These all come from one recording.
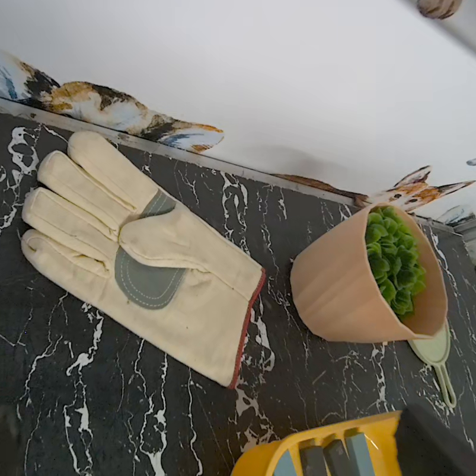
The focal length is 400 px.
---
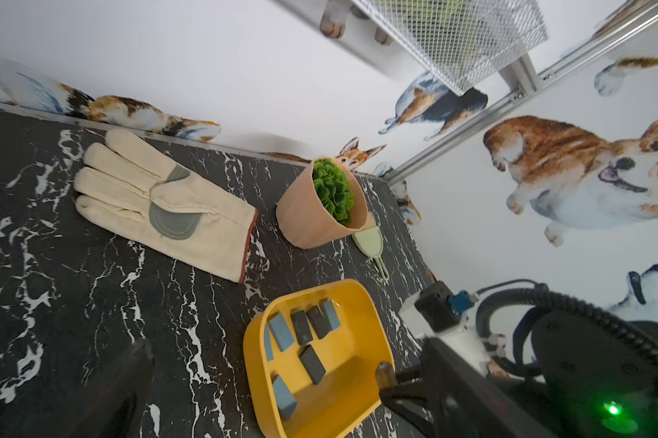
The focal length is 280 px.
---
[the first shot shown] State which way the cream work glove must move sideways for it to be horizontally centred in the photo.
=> right
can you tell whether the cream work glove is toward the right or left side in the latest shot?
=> left
